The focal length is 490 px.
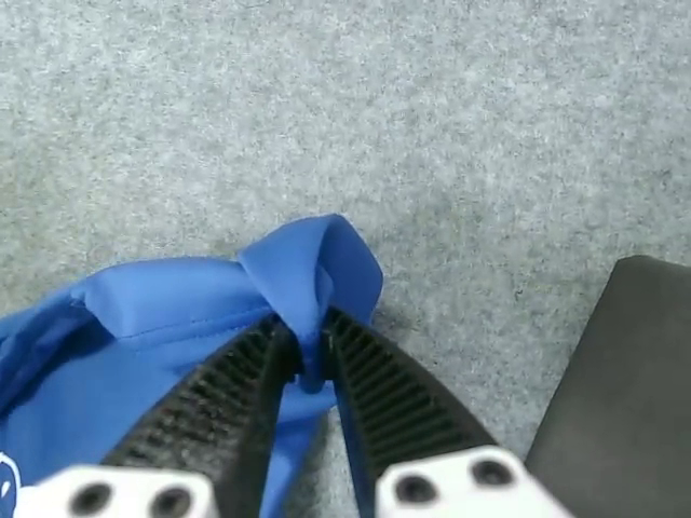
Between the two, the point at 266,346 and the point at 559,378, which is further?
the point at 559,378

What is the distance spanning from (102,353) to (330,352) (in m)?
0.118

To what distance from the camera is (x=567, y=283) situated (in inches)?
7.40

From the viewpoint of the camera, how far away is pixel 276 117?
21.7 cm

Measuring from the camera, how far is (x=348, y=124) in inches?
8.34

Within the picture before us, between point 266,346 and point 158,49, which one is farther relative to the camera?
point 158,49

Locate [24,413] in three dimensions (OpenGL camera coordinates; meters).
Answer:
(-0.124, -0.063, -0.193)

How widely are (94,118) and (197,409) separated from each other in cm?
18.5

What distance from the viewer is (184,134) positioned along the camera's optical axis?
0.725 feet

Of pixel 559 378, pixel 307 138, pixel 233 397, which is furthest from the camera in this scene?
pixel 307 138

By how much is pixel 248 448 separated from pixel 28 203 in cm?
19.2

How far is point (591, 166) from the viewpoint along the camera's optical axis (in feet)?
0.642

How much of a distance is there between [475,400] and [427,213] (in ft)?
0.246

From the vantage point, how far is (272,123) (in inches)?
8.52

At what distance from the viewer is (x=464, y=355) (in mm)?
187

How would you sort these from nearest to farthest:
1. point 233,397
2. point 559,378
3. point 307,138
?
point 233,397 < point 559,378 < point 307,138

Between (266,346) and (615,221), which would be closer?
(266,346)

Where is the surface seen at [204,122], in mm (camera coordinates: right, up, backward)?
(-61, 59, -221)

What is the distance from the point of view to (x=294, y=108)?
0.216 meters

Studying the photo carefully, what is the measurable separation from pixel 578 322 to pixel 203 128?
17.5 cm

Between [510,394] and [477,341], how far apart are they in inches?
0.87

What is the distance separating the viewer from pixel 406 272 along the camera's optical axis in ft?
0.644

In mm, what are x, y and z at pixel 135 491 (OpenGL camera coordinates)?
(-30, -35, -73)
